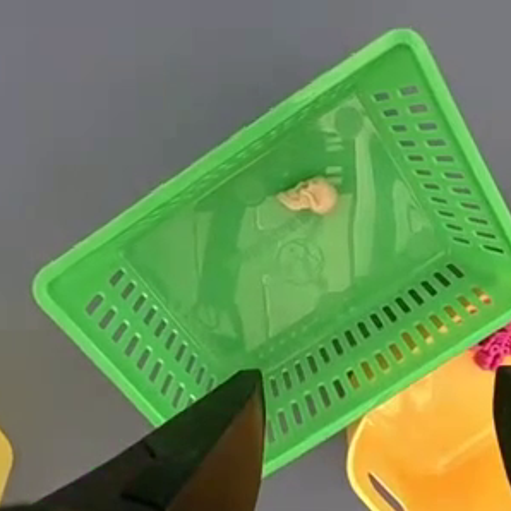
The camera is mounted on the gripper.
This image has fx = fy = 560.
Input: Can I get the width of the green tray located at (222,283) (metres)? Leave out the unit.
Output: 0.149
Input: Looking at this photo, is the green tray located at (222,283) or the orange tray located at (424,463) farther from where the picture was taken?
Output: orange tray
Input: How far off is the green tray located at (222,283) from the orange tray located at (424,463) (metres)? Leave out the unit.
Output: 0.145
